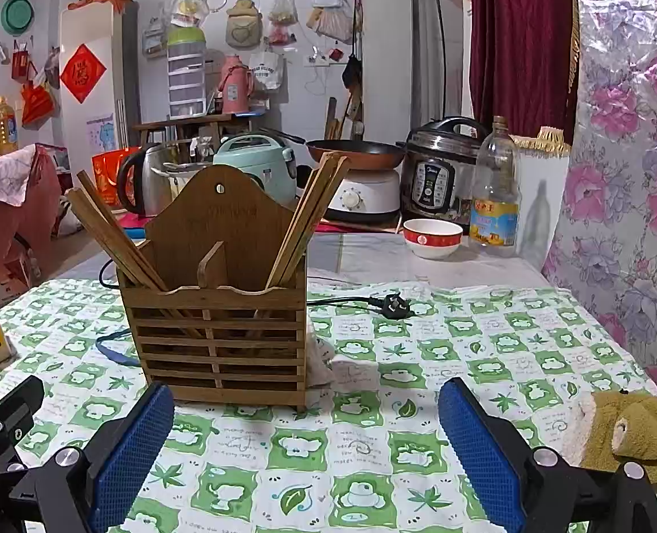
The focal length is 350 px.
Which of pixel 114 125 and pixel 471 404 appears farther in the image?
pixel 114 125

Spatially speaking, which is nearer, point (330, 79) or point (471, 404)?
point (471, 404)

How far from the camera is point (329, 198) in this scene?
0.673ft

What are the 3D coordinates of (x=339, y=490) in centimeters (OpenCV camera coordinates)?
(0.9, 15.1, 20.4)

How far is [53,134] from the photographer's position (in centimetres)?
211.7

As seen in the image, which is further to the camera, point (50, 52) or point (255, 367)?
point (50, 52)

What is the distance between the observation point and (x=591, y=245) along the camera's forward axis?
50.4 centimetres

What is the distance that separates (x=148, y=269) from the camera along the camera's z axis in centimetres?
25.2

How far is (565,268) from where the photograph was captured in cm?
58.3

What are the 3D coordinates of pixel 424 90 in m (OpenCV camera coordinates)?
(0.627, -1.137, 2.012)

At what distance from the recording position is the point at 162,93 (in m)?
2.122

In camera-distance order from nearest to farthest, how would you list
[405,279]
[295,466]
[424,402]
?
[295,466] < [424,402] < [405,279]

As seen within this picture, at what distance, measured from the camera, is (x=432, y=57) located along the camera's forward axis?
6.279ft

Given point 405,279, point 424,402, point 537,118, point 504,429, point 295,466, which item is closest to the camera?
point 504,429

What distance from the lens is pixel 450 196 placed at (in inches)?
31.69

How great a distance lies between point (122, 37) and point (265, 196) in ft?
8.356

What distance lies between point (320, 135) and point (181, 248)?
2202 mm

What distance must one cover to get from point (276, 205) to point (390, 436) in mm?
206

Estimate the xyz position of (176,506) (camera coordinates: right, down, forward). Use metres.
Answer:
(-0.100, 0.160, 0.179)

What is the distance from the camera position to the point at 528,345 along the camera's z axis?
36.5 centimetres

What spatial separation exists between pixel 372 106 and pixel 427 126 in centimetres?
132.5

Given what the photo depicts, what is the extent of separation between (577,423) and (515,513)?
0.250 meters

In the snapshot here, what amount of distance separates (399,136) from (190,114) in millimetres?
1311
